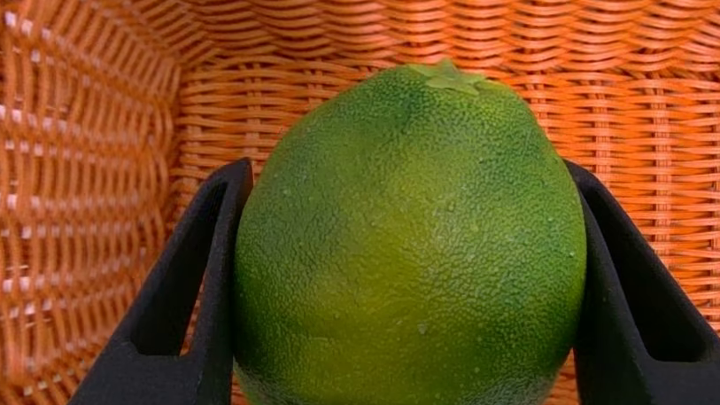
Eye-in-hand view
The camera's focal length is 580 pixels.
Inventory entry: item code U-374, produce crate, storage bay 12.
Query: closest to cam between the point at (427, 18) and the food at (409, 281)?
Result: food at (409, 281)
Query: Between the point at (581, 50) and the point at (539, 301), which is further from where the shot was taken?
Result: point at (581, 50)
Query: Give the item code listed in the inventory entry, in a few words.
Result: U-374
Query: What's the camera depth reading for the point at (282, 315) (metres)? No need to be exact.
Result: 0.09
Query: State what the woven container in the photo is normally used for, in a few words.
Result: Holding or carrying items
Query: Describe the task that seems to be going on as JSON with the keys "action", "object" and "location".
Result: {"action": "grasping", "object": "green citrus fruit", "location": "orange wicker basket"}
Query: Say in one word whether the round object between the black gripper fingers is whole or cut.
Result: Whole
